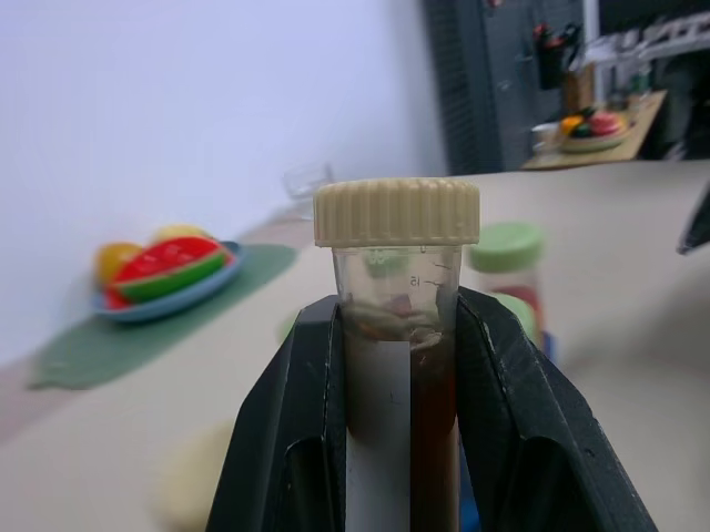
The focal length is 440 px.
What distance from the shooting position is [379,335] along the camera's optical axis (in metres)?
0.08

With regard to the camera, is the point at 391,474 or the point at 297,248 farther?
the point at 297,248

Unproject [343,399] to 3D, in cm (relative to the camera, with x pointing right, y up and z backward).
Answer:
(-0.2, -2.4, -8.1)

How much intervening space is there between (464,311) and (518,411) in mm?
25

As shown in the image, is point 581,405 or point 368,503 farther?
point 368,503

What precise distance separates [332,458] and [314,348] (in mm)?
19

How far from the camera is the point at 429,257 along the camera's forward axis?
78 millimetres

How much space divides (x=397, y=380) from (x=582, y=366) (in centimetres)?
23.8

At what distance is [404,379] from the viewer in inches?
3.14

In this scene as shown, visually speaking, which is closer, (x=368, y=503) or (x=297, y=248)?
(x=368, y=503)

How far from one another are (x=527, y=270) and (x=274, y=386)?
6.50 inches

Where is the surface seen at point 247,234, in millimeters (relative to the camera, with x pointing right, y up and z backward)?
(-183, 62, -756)

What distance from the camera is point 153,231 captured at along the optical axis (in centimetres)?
65.0

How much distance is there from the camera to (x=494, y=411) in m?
0.06

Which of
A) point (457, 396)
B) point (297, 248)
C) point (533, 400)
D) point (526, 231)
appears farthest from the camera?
point (297, 248)

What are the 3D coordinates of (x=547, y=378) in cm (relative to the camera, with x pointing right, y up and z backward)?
(2.9, -1.6, -6.6)

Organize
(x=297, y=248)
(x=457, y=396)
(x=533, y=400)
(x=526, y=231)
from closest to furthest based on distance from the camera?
(x=533, y=400), (x=457, y=396), (x=526, y=231), (x=297, y=248)

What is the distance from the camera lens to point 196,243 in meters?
0.57

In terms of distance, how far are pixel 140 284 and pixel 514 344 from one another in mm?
502

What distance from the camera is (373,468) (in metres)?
0.08

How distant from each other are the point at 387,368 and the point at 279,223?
71.5 cm

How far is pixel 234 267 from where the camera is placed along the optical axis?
0.55m

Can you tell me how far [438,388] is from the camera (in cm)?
8.2
